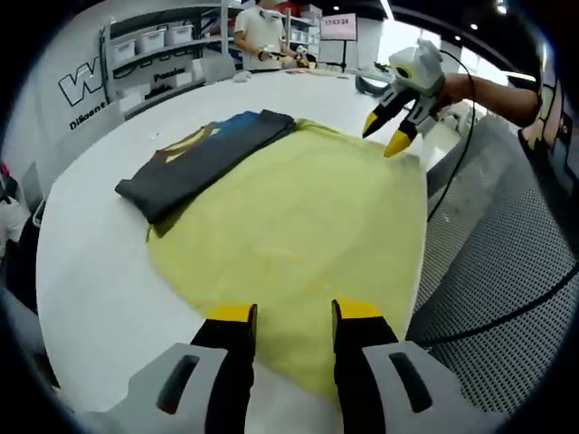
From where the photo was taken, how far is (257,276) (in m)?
0.15

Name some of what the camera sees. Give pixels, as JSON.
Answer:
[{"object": "person", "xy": [262, 32]}, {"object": "broad white desk", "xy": [90, 262]}, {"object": "white wall", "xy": [86, 86]}]

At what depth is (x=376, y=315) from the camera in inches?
3.30

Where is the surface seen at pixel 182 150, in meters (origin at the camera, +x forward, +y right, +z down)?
(0.288, -0.200, -0.118)

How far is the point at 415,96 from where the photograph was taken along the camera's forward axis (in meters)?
0.23

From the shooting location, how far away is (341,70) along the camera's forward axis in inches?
66.44

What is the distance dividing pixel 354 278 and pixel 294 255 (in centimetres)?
5.5

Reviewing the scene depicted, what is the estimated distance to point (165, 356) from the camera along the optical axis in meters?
0.04

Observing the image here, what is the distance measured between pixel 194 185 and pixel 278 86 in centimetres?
73.6

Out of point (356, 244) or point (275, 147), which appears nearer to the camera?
point (356, 244)

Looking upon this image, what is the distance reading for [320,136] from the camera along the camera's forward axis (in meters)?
0.32

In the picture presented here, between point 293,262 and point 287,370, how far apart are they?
0.289 feet

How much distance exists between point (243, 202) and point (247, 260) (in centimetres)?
7.1

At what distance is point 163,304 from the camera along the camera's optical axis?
125 mm

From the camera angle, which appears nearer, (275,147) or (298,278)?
(298,278)

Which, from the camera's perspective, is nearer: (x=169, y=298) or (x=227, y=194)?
(x=169, y=298)

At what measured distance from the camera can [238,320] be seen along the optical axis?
8.2 centimetres

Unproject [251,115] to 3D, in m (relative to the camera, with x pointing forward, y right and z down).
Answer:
(0.377, -0.095, -0.225)
